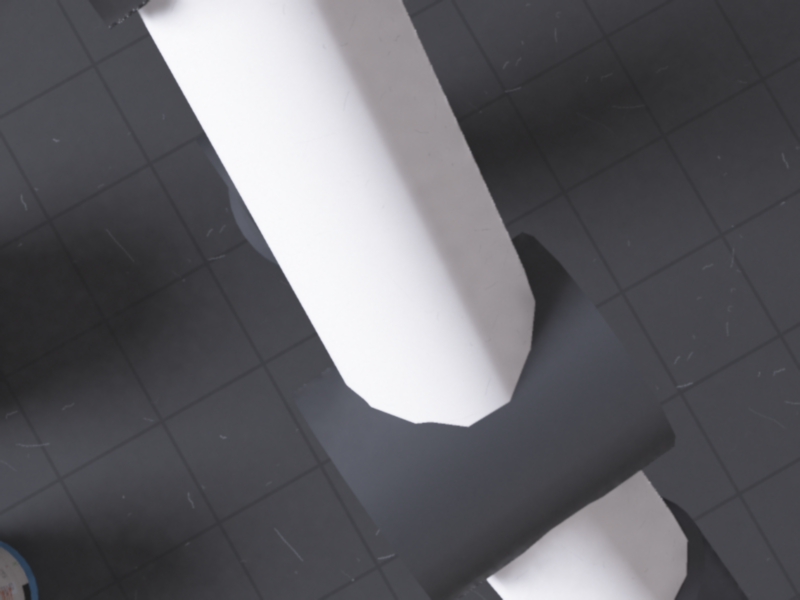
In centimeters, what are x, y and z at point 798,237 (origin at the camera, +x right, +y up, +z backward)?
(19.0, 3.0, -83.7)

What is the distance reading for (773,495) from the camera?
82.9 cm

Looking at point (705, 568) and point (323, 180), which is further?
point (705, 568)

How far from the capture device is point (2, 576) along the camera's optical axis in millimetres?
771

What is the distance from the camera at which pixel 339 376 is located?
0.412m

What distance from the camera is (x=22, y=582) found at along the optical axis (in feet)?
2.622

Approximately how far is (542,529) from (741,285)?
449 mm

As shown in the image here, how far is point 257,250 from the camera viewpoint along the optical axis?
0.805 metres

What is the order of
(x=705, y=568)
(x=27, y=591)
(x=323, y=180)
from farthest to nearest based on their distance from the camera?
(x=27, y=591) > (x=705, y=568) > (x=323, y=180)

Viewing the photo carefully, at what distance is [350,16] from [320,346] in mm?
499

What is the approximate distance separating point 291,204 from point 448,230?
34 mm

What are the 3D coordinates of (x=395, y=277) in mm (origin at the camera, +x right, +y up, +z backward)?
(-1, 5, -370)

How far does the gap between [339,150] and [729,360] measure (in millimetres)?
514

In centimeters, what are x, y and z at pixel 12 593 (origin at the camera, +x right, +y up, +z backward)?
(-17.1, -12.9, -77.5)

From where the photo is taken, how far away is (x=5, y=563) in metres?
0.790

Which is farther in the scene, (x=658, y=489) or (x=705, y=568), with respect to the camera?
(x=658, y=489)

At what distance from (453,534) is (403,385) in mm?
37

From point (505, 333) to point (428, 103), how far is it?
0.058m

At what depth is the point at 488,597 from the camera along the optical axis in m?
0.826

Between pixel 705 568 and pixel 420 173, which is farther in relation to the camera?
pixel 705 568

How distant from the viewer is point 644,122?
2.758 feet

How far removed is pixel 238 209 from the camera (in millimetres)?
803

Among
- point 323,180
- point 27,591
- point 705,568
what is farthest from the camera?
point 27,591
